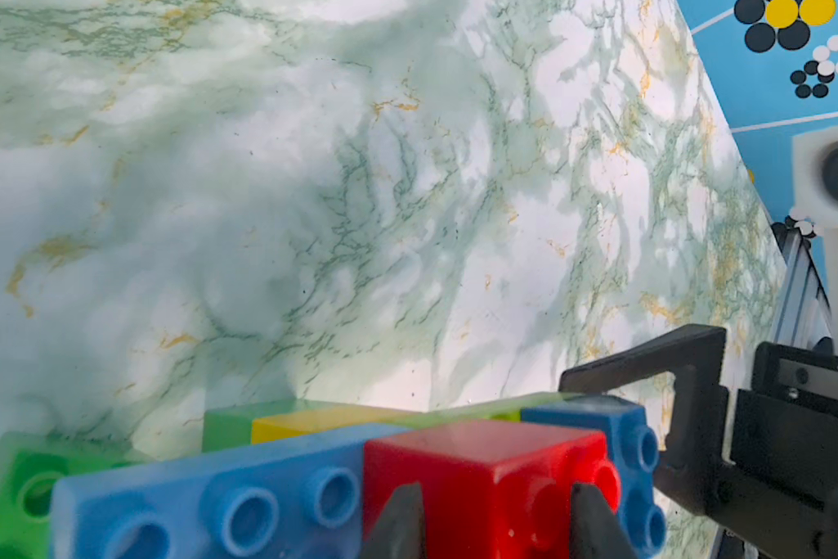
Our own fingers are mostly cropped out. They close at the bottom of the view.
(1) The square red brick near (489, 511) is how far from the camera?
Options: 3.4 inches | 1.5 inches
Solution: 3.4 inches
